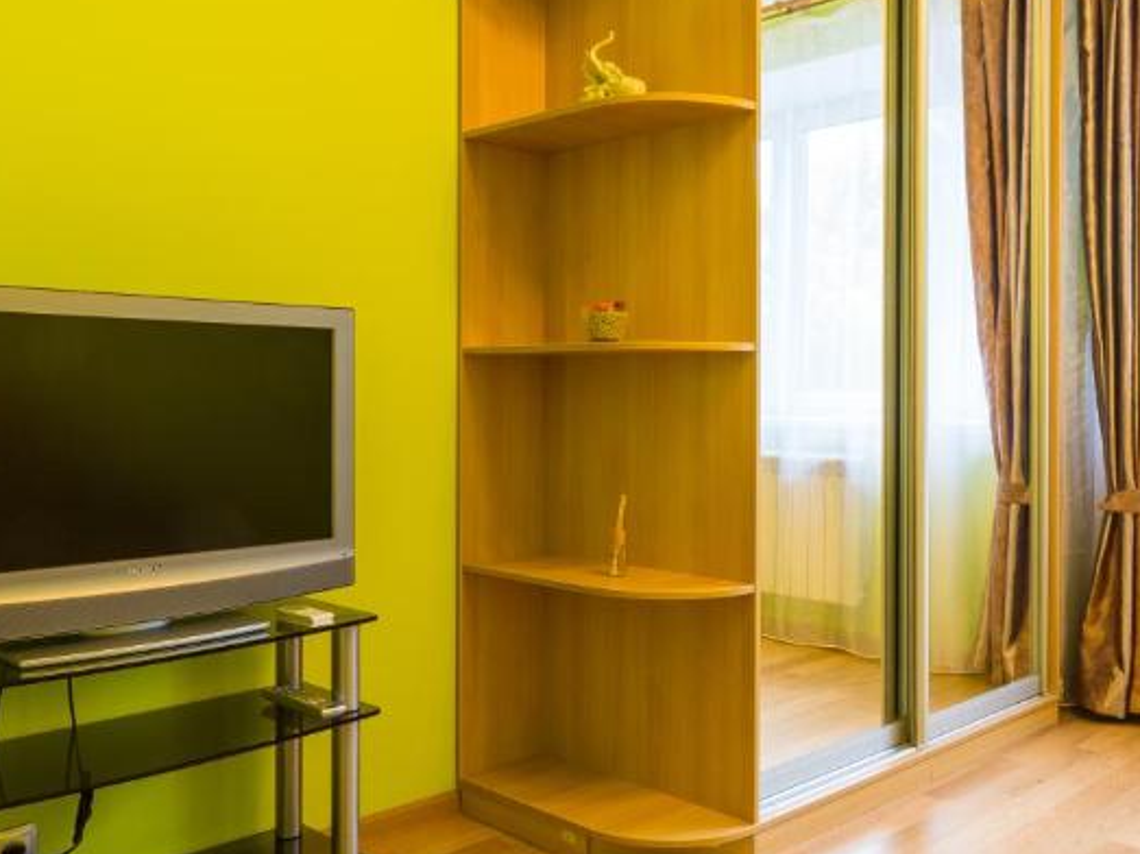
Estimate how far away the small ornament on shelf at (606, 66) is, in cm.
243.6
